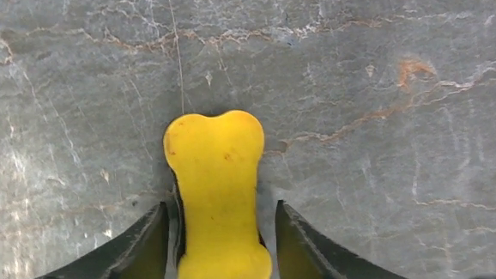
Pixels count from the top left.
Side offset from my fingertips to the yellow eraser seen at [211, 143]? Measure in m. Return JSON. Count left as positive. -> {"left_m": 0.004}
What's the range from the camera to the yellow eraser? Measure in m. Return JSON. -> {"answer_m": 0.133}
